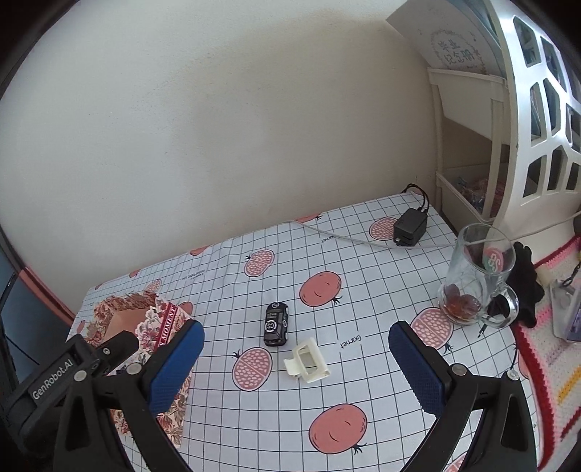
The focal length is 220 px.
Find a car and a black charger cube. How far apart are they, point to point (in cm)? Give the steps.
Car: pixel (277, 312), depth: about 32.9 cm
Black charger cube: pixel (410, 227), depth: about 34.1 cm
Gap across the image: about 25.9 cm
Depth gap = 34.1 - 32.9 = 1.2 cm
Straight-line distance = sqrt(gap across the image^2 + depth gap^2) = sqrt(25.9^2 + 1.2^2) = 25.9 cm
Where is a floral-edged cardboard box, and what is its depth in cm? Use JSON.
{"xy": [154, 318], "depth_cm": 27.4}
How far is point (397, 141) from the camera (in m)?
0.431
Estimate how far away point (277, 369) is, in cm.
28.6
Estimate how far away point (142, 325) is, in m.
0.252
